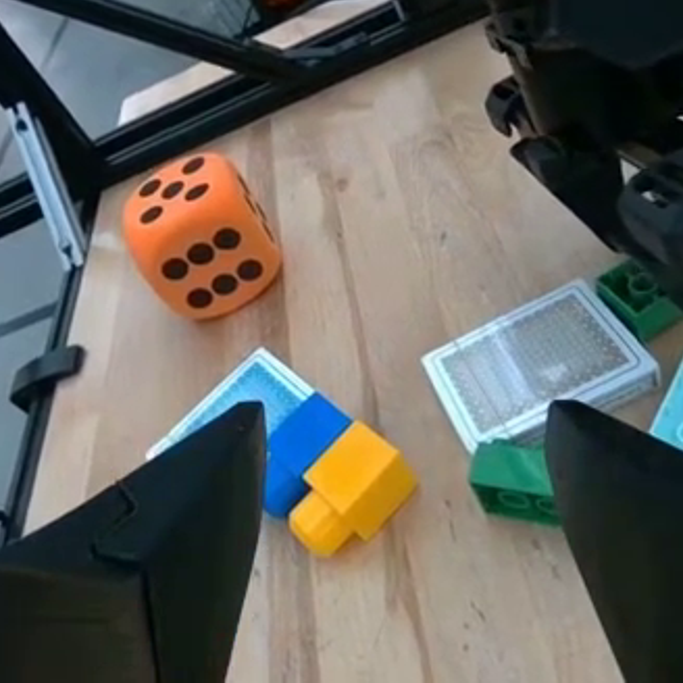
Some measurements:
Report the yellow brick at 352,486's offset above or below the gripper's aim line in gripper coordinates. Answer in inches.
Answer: down: 5
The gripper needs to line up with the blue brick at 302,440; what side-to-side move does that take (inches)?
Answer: left: 1
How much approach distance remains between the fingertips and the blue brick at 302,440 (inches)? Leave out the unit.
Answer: 7
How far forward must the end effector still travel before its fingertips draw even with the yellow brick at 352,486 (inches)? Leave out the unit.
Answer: 6
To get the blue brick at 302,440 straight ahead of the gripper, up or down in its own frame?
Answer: down
